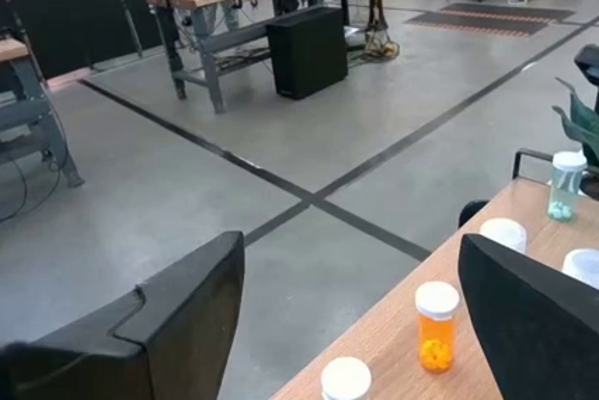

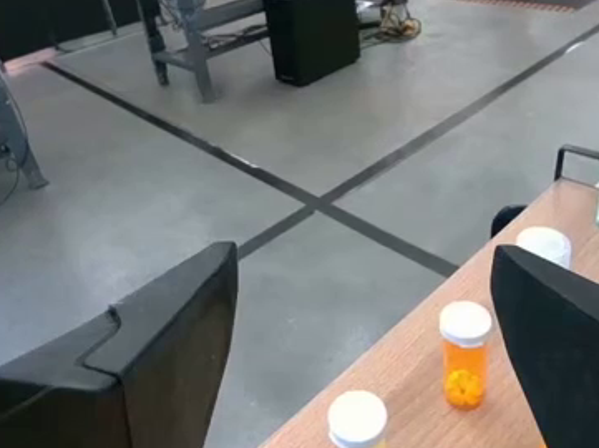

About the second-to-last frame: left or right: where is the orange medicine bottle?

Right

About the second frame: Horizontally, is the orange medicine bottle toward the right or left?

Right

